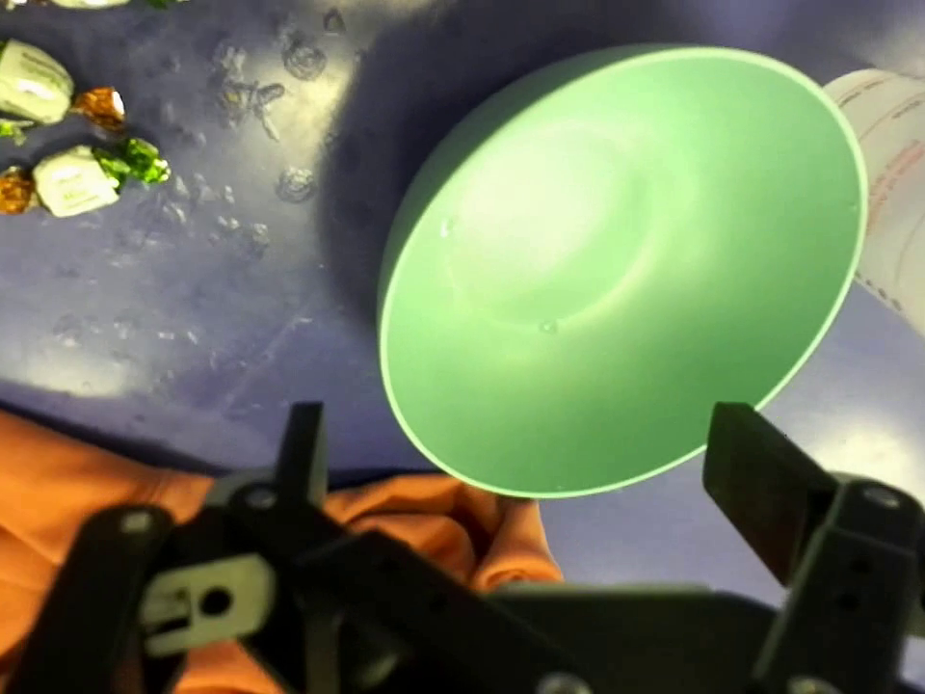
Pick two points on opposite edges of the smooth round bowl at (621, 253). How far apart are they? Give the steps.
True size ~ 15.9 cm
Opposite edges: (398, 418), (831, 102)
Size in the image = sqrt((831 - 398)**2 + (418 - 102)**2) = 536 px
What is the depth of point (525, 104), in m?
0.191
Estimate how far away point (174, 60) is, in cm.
22.3
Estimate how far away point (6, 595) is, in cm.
29.8
